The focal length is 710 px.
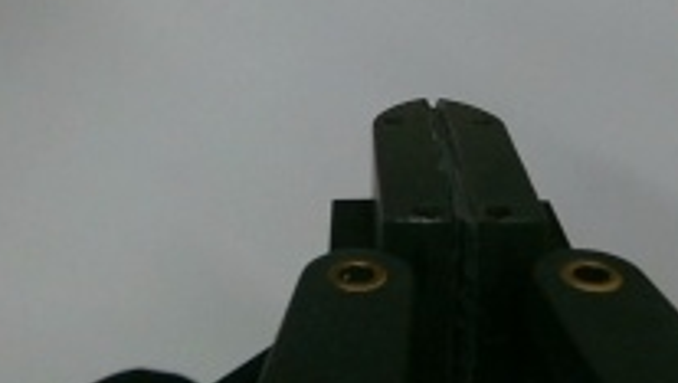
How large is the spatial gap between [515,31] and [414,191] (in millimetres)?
160

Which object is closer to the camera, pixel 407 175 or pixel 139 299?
pixel 407 175

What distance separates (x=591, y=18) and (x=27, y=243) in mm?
184

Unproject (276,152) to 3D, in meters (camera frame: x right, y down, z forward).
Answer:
(-0.017, -0.012, 0.205)

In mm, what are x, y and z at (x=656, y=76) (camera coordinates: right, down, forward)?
(101, -36, 219)

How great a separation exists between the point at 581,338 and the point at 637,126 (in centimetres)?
16.6

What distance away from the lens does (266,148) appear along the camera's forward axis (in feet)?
0.675

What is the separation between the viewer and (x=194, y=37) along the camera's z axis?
224 millimetres

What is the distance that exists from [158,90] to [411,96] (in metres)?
0.076

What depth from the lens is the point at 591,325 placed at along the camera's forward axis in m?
0.064

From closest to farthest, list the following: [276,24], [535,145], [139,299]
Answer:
[139,299]
[535,145]
[276,24]

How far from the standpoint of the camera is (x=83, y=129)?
20.8 cm

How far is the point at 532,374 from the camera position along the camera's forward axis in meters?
0.077

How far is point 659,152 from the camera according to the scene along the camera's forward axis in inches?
8.12

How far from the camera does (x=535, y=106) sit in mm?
214

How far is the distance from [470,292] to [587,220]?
129 millimetres

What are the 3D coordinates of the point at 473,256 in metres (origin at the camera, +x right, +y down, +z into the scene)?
(0.015, 0.007, 0.078)

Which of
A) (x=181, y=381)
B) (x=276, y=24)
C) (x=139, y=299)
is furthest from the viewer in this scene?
(x=276, y=24)

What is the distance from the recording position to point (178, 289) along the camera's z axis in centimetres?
18.6

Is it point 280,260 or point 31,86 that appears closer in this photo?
point 280,260

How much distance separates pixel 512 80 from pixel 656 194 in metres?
0.054

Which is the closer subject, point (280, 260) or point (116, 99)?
point (280, 260)

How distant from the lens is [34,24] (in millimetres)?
226
